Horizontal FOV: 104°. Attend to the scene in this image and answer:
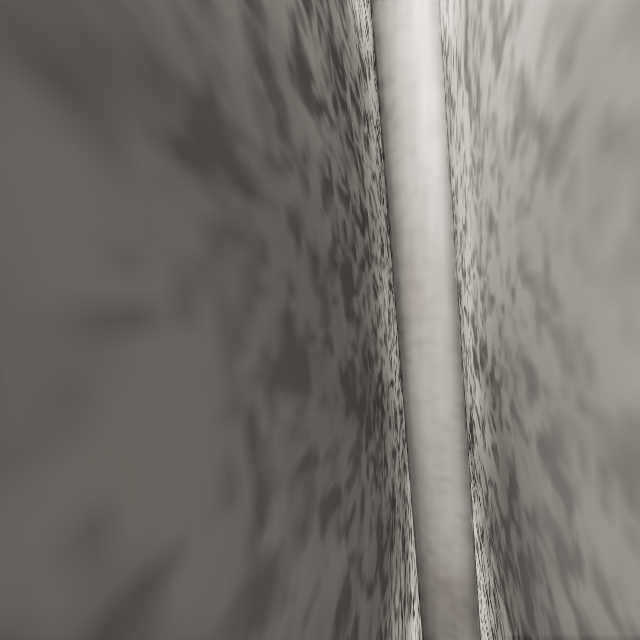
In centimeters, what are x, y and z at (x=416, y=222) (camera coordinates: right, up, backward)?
(19.5, 19.7, -49.8)

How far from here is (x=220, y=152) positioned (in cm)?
8.7

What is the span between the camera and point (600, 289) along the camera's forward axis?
0.288ft

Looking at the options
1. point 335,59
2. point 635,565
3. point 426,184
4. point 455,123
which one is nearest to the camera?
point 635,565

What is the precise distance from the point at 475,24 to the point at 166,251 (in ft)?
1.134

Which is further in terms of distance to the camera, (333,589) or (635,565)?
(333,589)

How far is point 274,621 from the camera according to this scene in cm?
9.7

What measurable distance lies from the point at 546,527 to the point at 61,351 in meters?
0.243

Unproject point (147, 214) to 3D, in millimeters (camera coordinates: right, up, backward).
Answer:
(-44, 27, -63)

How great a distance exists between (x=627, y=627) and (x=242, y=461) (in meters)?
0.147

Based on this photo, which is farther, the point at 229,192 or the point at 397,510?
the point at 397,510

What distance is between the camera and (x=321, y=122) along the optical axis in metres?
0.185

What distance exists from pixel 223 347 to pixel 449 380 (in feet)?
1.731

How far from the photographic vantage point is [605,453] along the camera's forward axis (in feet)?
0.300

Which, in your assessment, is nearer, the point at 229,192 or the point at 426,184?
the point at 229,192

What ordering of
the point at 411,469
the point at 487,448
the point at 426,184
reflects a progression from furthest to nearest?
1. the point at 411,469
2. the point at 426,184
3. the point at 487,448

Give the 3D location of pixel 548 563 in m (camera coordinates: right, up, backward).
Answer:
(0.139, -0.148, -0.150)

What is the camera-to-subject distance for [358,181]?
0.286 m

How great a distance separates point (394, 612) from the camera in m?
0.308

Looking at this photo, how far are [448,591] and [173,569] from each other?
2.604 ft

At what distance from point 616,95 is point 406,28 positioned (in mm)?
634

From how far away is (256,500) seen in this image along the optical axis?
3.63 inches

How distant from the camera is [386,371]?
14.69 inches
